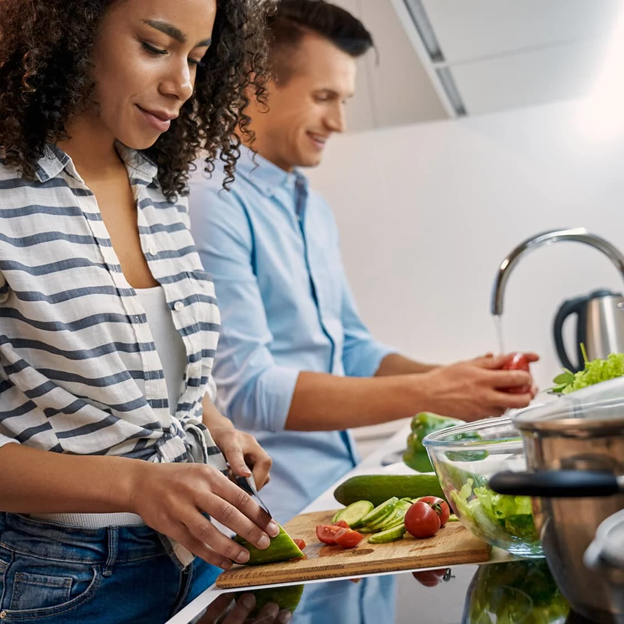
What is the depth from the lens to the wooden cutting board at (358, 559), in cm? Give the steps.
Edge pixels: (216, 581), (491, 553)
Actual size across the line of sight ≈ 29.7 cm
Apparent size = sqrt((491 - 216)^2 + (581 - 553)^2) = 276 px
Focal length ≈ 860 px
Depth = focal length * actual size / apparent size = 860 * 29.7 / 276 = 92.5 cm
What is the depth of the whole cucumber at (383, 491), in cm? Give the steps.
Edge pixels: (334, 491), (441, 488)
Actual size across the line of sight ≈ 15.0 cm
Apparent size = sqrt((441 - 334)^2 + (491 - 488)^2) = 107 px
Depth = focal length * actual size / apparent size = 860 * 15.0 / 107 = 120.6 cm
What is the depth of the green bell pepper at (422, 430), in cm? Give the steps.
Edge pixels: (440, 415), (409, 468)
Actual size across the line of sight ≈ 11.0 cm
Apparent size = sqrt((440 - 409)^2 + (468 - 415)^2) = 61 px
Depth = focal length * actual size / apparent size = 860 * 11.0 / 61 = 155.1 cm
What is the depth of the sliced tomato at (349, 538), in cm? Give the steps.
Edge pixels: (356, 530), (342, 548)
Actual size across the line of sight ≈ 2.6 cm
Apparent size = sqrt((356 - 342)^2 + (548 - 530)^2) = 23 px
Depth = focal length * actual size / apparent size = 860 * 2.6 / 23 = 97.2 cm
